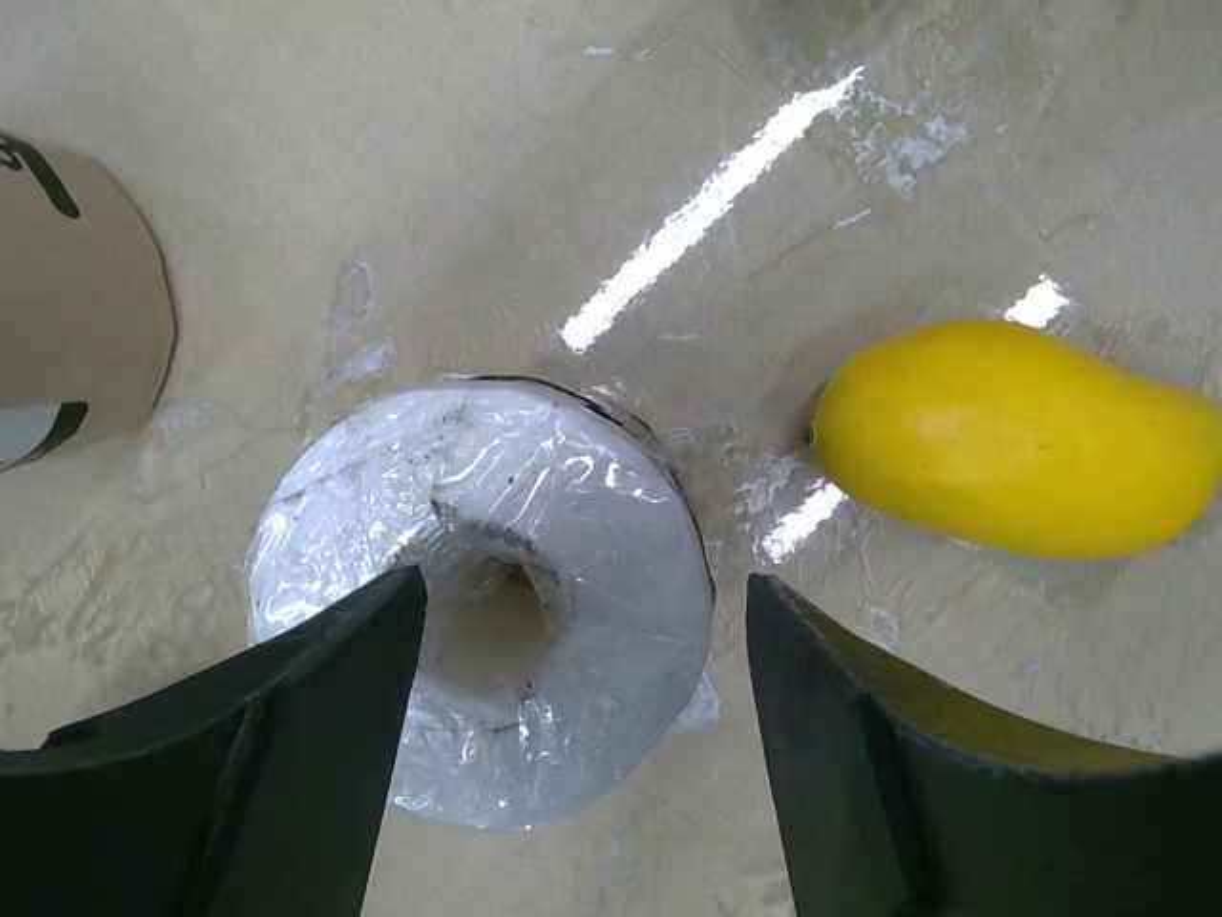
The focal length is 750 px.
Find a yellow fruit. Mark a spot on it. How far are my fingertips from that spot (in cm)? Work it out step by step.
Where the fingertips would meet: pixel (581, 587), depth ≈ 14.8 cm
Yellow fruit: pixel (982, 430), depth ≈ 19.4 cm
Ahead = object depth - fingertip depth = 19.4 - 14.8 = 4.6 cm
Right of the fingertips ≈ 10.2 cm
Down from the fingertips ≈ -3.3 cm
Distance = √(ahead² + right² + down²) = √(4.6² + 10.2² + (-3.3)²) = 11.7 cm
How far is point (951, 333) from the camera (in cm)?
20.4
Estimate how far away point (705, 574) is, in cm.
15.8
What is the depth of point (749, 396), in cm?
25.1
